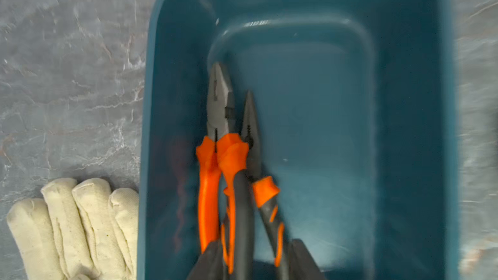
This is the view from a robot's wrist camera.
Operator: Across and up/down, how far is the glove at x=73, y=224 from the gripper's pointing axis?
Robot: left: 0.160 m; down: 0.071 m
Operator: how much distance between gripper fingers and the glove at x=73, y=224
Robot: 0.191 m
